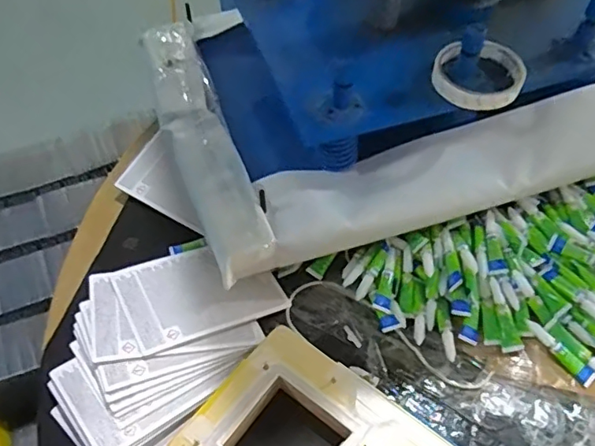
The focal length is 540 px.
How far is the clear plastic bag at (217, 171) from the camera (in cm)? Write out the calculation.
Endpoints: (155, 27), (254, 273)
True span ~ 31.3 cm
Span in pixels = sqrt((254 - 155)**2 + (273 - 27)**2) = 265 px
Distance from the camera = focal length * true span / span in pixels = 540 * 31.3 / 265 = 63.8 cm
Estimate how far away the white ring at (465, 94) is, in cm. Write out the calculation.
Endpoints: (430, 75), (526, 75)
True span ~ 9.8 cm
Span in pixels = 526 - 430 = 96 px
Distance from the camera = focal length * true span / span in pixels = 540 * 9.8 / 96 = 55.1 cm
